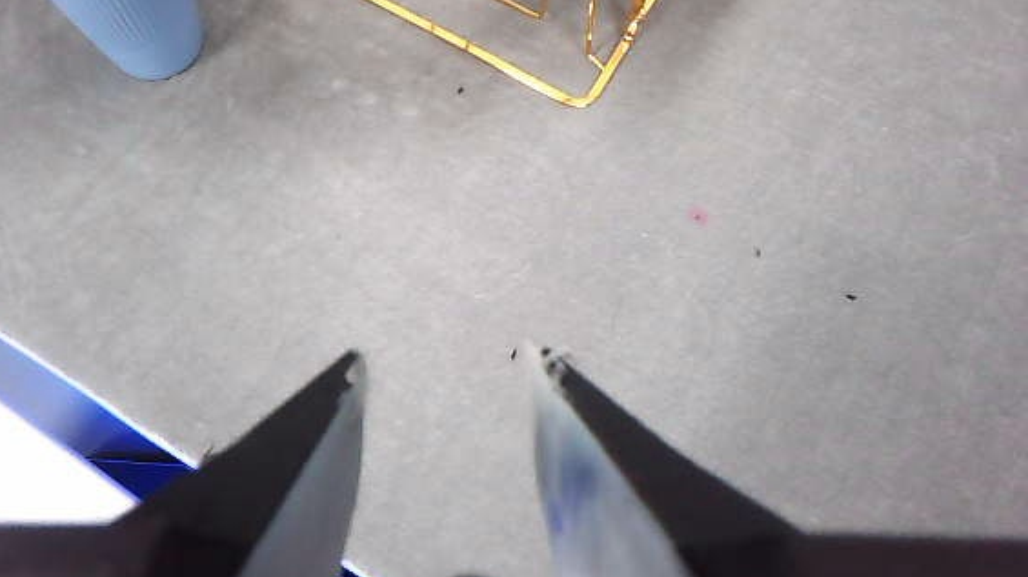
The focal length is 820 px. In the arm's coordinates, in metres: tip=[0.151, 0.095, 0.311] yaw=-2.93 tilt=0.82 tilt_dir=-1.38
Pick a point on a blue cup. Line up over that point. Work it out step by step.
Blue cup: at (131, 6)
Spot straight below the gripper: (440, 547)
Gap right in the image ≈ -0.165 m
Gap up in the image ≈ 0.250 m
Image right, in the arm's axes = (cos(yaw), sin(yaw)) = (cos(-2.93), sin(-2.93)) = (-0.978, -0.210)
Image up, in the arm's axes = (-sin(yaw), cos(yaw)) = (0.210, -0.978)
Move = gap right * image right + gap up * image up = -0.165 * (-0.978, -0.210) + 0.250 * (0.210, -0.978) = (0.214, -0.210) m
New position = tip + move = (0.151, 0.095) + (0.214, -0.210) = (0.365, -0.115) m
Distance to move = sqrt(0.214^2 + (-0.210)^2) = 0.300 m
Already lined up (within 0.02 m)? 0.300 >= 0.02, so no
